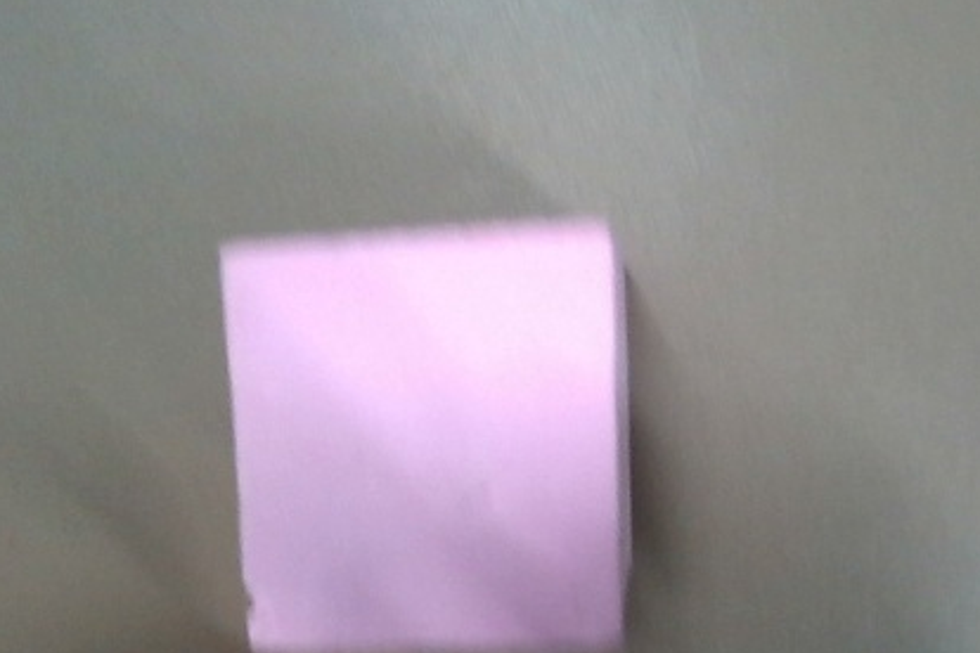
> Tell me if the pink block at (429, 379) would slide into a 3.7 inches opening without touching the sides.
yes
